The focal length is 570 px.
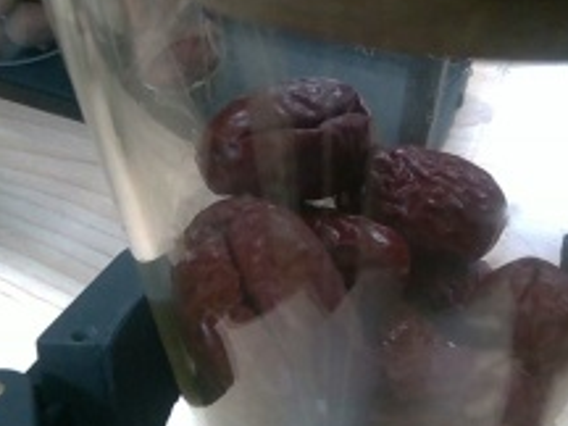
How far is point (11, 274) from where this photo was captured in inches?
7.38

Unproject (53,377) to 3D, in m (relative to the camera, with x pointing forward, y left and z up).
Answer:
(0.068, 0.027, -0.019)

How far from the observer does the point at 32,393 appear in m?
0.065

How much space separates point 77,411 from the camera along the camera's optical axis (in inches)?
2.72

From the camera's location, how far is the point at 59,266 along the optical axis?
18.9cm

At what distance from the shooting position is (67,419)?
0.068 meters

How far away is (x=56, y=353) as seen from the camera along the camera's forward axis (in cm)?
6.8

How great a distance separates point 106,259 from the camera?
0.190 metres

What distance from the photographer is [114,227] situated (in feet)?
0.655

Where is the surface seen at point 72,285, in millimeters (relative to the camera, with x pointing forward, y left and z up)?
(183, 65, -23)

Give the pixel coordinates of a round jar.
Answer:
(395, 311)
